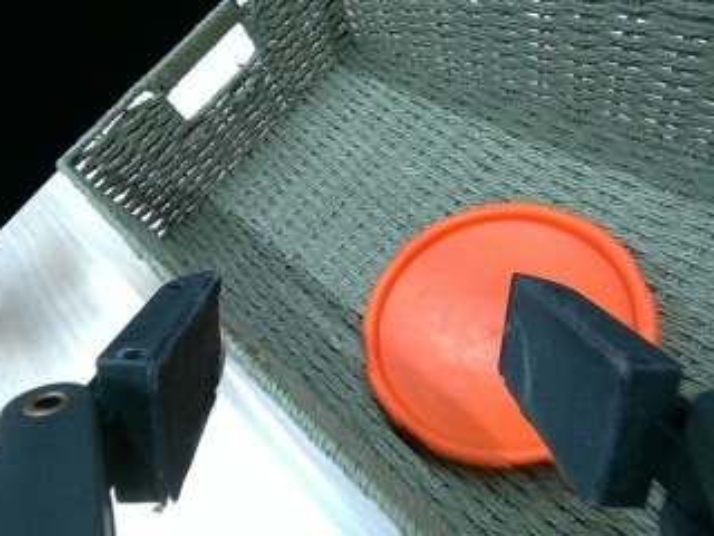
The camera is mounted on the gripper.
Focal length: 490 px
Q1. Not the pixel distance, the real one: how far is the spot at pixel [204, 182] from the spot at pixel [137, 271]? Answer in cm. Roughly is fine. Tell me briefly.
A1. It comes to 10cm.

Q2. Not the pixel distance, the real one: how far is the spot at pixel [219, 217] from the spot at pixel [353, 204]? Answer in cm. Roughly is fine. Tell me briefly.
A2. It comes to 12cm.

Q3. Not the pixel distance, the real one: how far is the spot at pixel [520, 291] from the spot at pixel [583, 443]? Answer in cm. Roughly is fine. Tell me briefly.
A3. It comes to 3cm.

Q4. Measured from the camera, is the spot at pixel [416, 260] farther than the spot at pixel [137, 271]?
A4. No.

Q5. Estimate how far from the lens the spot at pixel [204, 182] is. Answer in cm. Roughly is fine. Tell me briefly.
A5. It's roughly 40cm from the lens.

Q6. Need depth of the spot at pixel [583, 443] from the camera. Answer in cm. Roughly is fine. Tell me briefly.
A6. Depth: 8cm.

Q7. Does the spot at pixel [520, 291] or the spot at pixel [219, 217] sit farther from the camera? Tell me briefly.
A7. The farther one is the spot at pixel [219, 217].

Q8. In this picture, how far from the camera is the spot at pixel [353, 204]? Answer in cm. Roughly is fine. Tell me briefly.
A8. Its depth is about 36cm.

